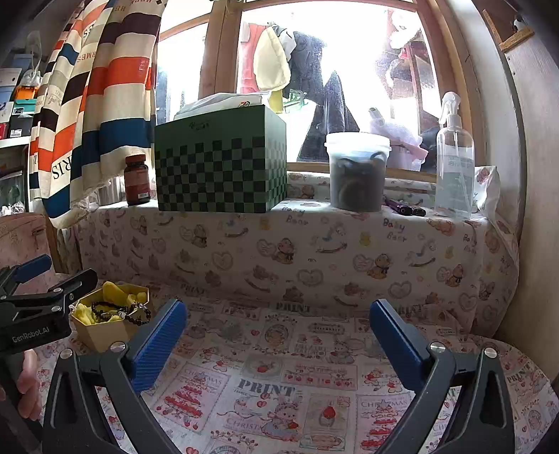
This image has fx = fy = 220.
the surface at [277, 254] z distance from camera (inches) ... 12
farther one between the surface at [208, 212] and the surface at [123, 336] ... surface at [208, 212]
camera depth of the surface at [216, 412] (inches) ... 5
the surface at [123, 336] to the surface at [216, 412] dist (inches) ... 5
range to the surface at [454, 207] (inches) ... 10
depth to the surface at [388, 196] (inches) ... 14
